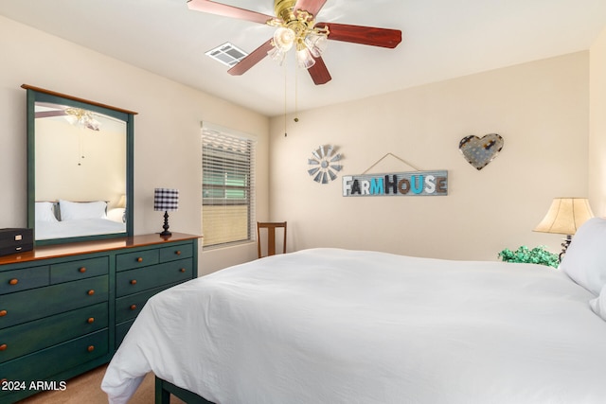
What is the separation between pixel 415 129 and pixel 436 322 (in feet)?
9.31

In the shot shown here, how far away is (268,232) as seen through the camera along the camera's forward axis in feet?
13.8

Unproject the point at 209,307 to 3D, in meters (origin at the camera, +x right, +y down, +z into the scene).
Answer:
(-0.43, 0.49, 1.32)

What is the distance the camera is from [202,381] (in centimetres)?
125

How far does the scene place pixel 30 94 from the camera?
210cm

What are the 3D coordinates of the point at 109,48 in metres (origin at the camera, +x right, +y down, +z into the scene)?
(-1.69, -1.34, 2.50)

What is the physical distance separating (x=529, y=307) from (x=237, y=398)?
4.04ft

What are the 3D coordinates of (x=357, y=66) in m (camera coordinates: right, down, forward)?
(0.54, -1.35, 2.86)

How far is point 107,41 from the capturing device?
2.38 metres

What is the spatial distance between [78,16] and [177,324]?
2.29 meters

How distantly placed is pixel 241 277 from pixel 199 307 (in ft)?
1.08

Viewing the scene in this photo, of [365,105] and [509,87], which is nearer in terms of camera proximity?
[509,87]

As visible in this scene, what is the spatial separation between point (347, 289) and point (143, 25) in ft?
7.85

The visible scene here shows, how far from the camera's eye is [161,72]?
117 inches

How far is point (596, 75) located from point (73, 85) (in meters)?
4.42

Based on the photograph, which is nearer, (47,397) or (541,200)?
(47,397)

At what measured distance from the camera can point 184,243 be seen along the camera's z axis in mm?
2715

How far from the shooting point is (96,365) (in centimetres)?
205

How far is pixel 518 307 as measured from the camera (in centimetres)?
116

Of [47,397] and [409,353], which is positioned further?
[47,397]

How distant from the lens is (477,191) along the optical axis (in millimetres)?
3061

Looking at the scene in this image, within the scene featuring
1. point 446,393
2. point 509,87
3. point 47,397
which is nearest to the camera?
point 446,393

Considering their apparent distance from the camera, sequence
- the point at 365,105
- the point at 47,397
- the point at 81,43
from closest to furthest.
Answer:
the point at 47,397 → the point at 81,43 → the point at 365,105
